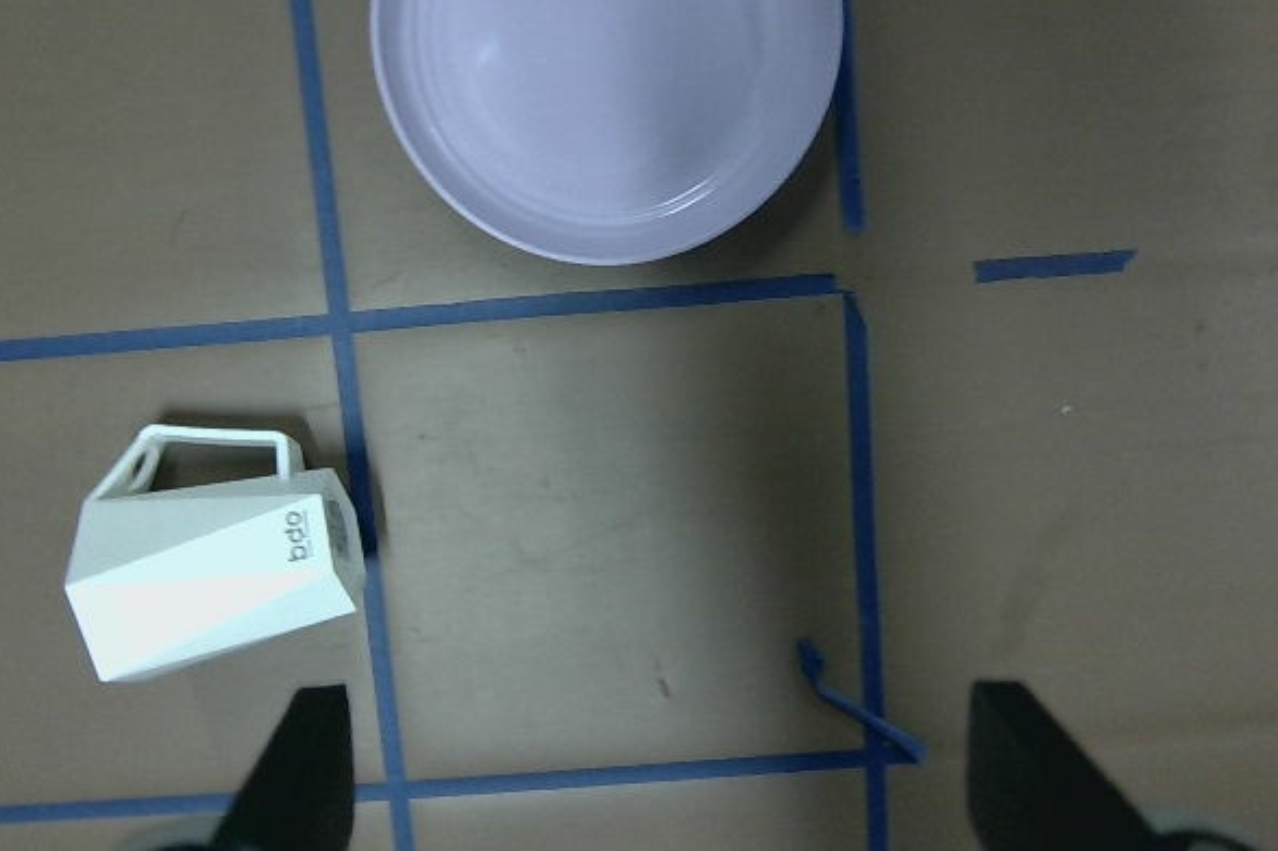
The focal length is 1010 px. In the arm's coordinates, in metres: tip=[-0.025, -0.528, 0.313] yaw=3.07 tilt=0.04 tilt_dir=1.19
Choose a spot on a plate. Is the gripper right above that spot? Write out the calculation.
Plate: pixel (608, 7)
Where the gripper would land: (623, 355)
Error right in the picture ~ -0.005 m
Error up in the picture ~ 0.157 m
Picture right, in the arm's axes = (cos(yaw), sin(yaw)) = (cos(3.07), sin(3.07)) = (-0.997, 0.072)
Picture up, in the arm's axes = (-sin(yaw), cos(yaw)) = (-0.072, -0.997)
Move = error right * picture right + error up * picture up = -0.005 * (-0.997, 0.072) + 0.157 * (-0.072, -0.997) = (-0.006, -0.157) m
Target = tip + move = (-0.025, -0.528) + (-0.006, -0.157) = (-0.031, -0.685) m
Distance to move = sqrt((-0.006)**2 + (-0.157)**2) = 0.157 m
Lined up (within 0.02 m)? 0.157 >= 0.02, so no
